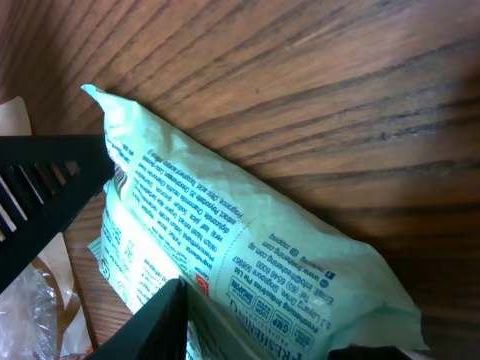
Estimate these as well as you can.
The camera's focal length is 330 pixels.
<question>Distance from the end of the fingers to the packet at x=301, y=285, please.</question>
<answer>approx. 24 millimetres</answer>
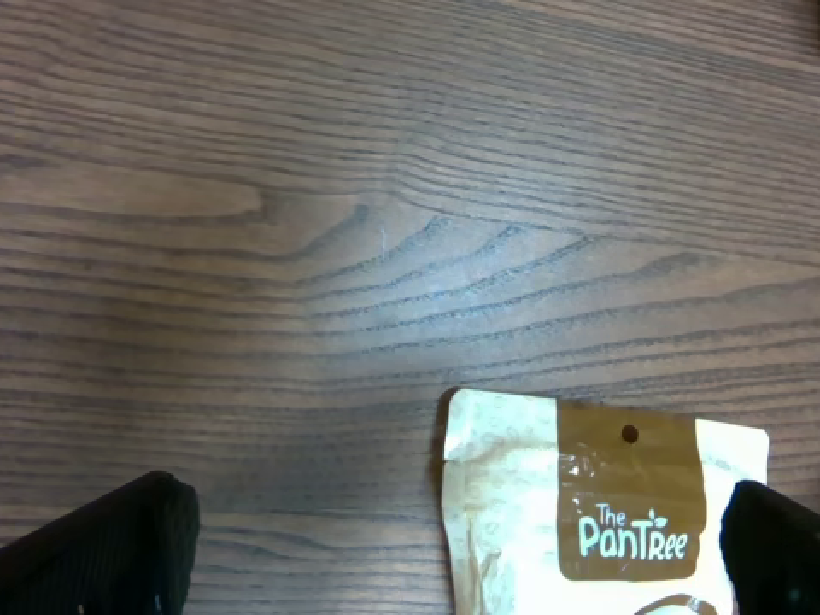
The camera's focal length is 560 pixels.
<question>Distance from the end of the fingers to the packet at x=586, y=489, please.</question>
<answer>approx. 133 millimetres</answer>
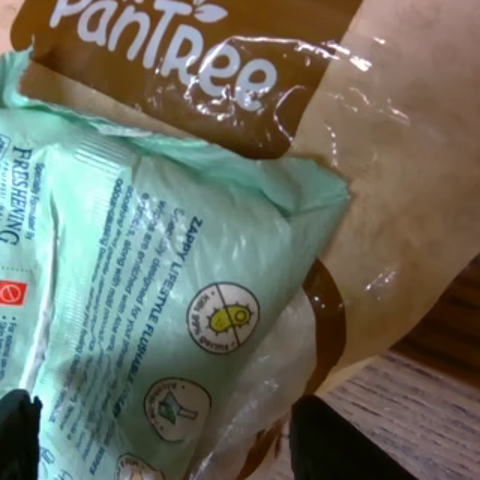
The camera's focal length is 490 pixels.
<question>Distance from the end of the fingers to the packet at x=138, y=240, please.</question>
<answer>approx. 36 millimetres</answer>
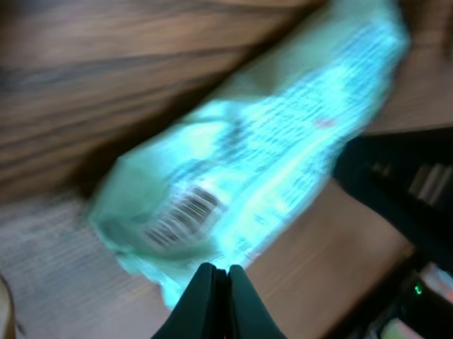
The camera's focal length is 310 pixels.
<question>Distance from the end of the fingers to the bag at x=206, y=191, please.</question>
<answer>approx. 28 millimetres</answer>
